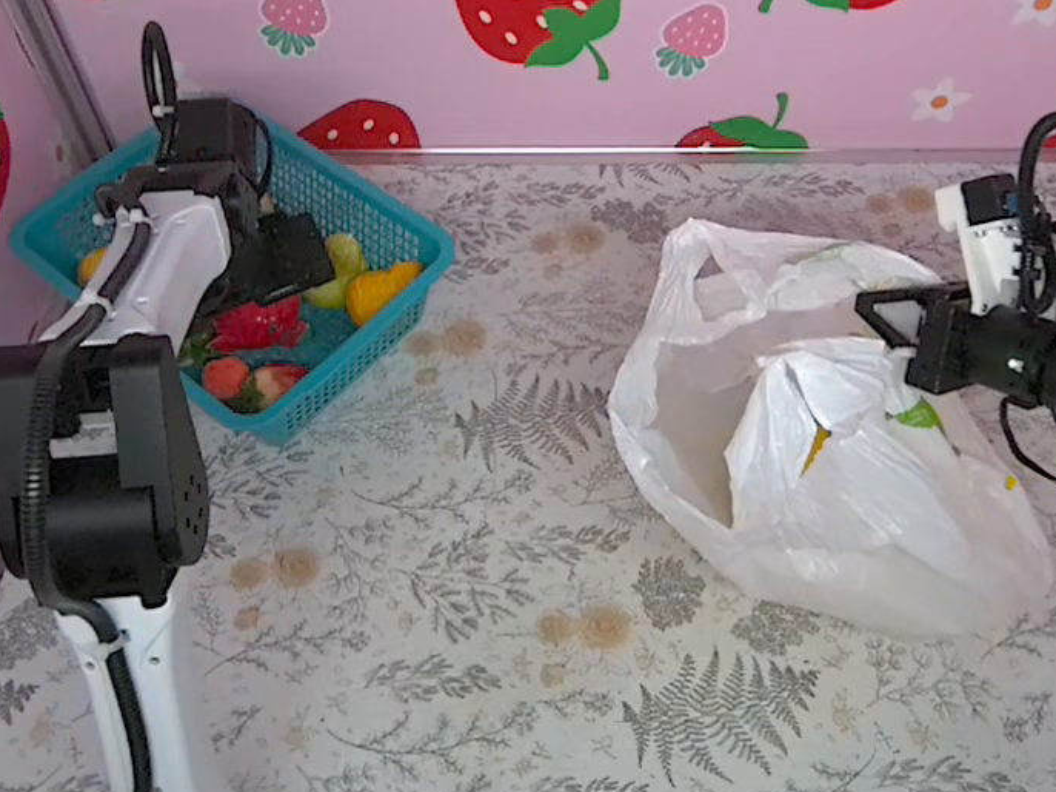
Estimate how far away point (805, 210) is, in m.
1.204
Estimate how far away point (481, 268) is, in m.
1.150
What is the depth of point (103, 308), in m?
0.602
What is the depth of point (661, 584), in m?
0.933
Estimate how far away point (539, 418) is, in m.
1.028
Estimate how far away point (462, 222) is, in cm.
118.6
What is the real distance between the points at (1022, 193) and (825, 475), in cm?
22.4
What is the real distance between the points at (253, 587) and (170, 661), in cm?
33.2
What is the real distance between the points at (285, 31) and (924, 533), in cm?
78.9
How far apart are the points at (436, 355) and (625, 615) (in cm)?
31.2
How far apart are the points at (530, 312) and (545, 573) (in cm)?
27.4
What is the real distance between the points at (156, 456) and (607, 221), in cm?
67.5
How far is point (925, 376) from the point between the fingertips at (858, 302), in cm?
10.7
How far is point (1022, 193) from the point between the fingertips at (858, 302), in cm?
15.8
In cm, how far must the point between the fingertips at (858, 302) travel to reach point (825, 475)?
17.1
